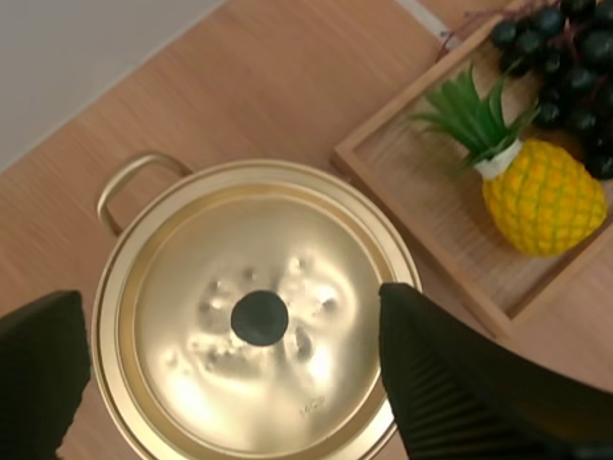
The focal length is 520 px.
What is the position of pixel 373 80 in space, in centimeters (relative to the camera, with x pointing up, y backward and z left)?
(10.9, -37.1, -4.9)

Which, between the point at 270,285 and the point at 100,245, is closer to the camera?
the point at 270,285

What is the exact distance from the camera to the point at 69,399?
4.42 inches

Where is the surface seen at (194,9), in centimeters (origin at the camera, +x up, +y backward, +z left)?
(16.1, -36.4, 8.2)

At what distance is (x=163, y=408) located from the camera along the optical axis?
263 millimetres

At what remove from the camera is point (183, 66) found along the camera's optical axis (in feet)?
1.211

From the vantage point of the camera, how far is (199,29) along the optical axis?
37.5 cm

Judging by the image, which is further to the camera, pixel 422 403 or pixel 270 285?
pixel 270 285

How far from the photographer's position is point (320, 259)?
275 millimetres

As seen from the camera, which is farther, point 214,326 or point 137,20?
point 137,20

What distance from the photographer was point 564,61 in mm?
331

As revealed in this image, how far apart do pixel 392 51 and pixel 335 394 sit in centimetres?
24.7

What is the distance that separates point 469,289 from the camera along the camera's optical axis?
323mm

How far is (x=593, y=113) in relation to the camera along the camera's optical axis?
0.320m

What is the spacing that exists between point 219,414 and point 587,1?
1.092 feet

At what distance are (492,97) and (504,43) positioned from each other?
64 millimetres

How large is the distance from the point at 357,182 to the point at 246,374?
146 millimetres
